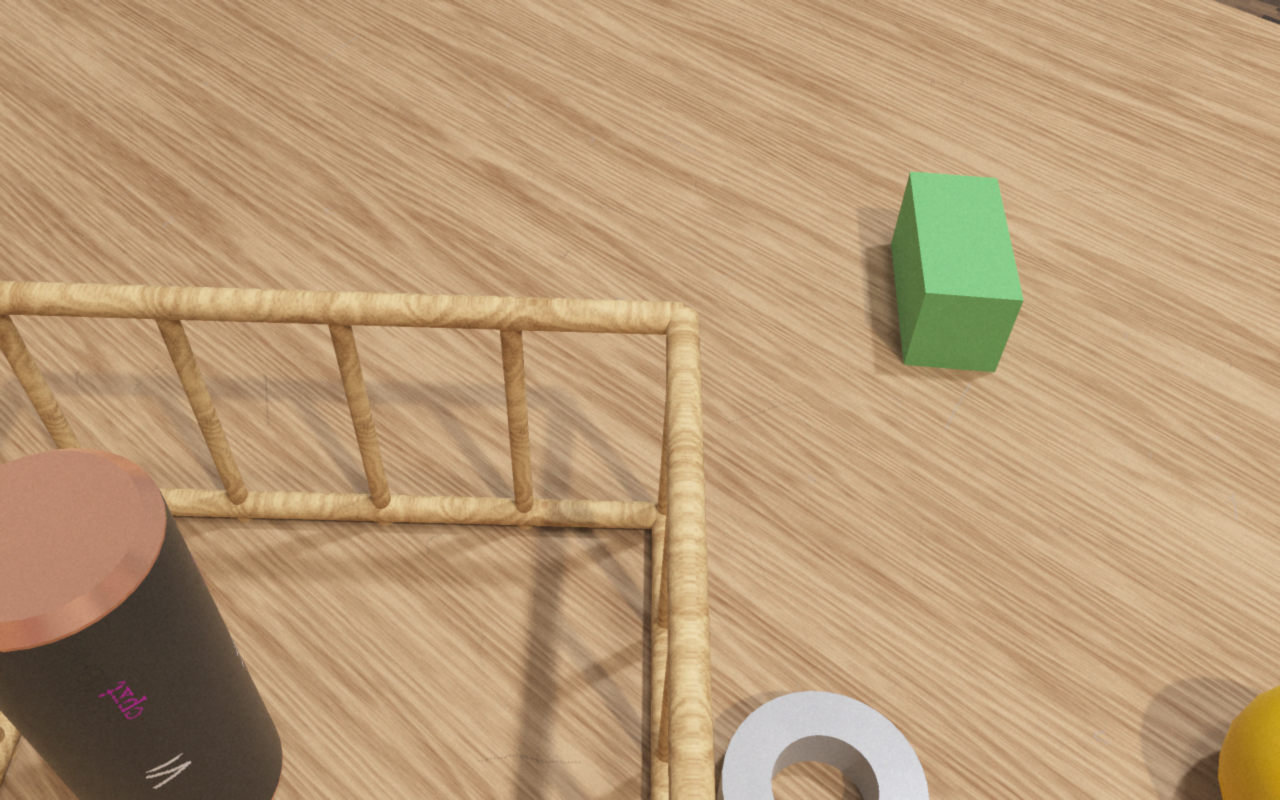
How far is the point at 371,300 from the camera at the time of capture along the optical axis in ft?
1.061

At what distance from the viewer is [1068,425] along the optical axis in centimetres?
44.9

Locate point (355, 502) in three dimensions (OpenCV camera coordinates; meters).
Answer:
(-0.102, 0.037, 0.398)

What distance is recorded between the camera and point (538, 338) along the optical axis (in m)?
0.472

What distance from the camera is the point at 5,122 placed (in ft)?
1.842

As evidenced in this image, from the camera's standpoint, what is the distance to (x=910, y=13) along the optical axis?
0.662m

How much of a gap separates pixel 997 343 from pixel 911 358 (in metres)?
0.035

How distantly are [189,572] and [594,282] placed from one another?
0.266 meters

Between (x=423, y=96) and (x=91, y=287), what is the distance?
0.978 feet

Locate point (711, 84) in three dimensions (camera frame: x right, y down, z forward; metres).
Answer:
(0.039, -0.172, 0.605)

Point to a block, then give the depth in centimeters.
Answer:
(954, 272), 44.6 centimeters

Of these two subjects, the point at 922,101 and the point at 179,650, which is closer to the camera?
the point at 179,650

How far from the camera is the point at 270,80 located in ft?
1.948

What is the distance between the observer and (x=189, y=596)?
0.859 ft

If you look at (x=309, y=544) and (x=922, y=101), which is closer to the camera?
(x=309, y=544)

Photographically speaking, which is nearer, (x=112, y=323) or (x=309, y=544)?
(x=309, y=544)

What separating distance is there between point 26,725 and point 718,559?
22.4cm

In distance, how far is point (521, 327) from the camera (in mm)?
326
